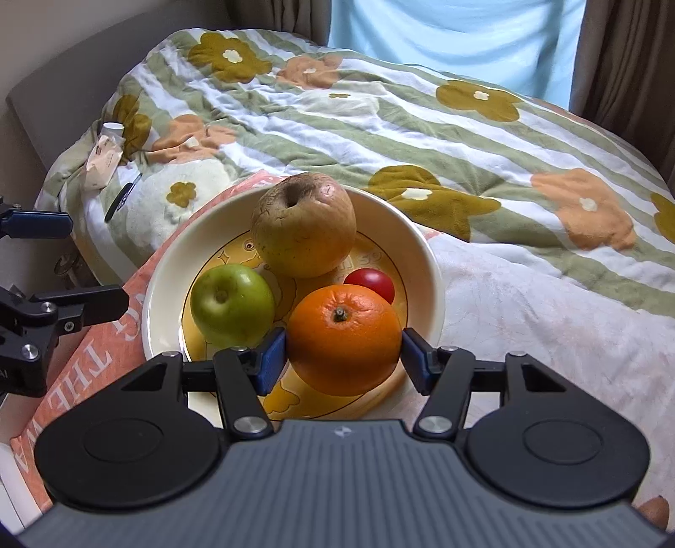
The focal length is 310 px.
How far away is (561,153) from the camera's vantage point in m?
0.64

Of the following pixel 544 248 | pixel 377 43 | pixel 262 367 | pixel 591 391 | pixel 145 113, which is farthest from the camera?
pixel 377 43

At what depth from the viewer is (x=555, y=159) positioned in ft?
2.06

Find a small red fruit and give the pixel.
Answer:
(373, 283)

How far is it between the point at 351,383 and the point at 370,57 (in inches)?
45.72

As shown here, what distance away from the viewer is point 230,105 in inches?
32.94

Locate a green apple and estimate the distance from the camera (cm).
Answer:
(232, 306), 16.6 cm

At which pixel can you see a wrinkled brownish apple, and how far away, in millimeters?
(304,224), 184 millimeters

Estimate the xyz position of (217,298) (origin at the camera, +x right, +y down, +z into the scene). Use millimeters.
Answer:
(-70, 21, 168)

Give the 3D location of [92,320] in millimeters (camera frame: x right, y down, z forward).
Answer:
(-113, 27, 107)

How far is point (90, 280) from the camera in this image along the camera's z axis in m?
0.90

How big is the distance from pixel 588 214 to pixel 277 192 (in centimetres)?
64.8

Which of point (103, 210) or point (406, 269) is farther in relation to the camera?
point (103, 210)

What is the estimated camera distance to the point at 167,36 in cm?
88.8

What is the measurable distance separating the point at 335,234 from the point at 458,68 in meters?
1.35

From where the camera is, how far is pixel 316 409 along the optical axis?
0.547 ft

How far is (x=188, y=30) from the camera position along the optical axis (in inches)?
32.74

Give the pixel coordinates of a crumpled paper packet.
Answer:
(103,160)

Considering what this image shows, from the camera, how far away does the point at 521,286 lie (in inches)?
8.65

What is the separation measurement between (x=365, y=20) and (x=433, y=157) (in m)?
1.02

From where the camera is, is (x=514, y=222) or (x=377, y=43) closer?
(x=514, y=222)
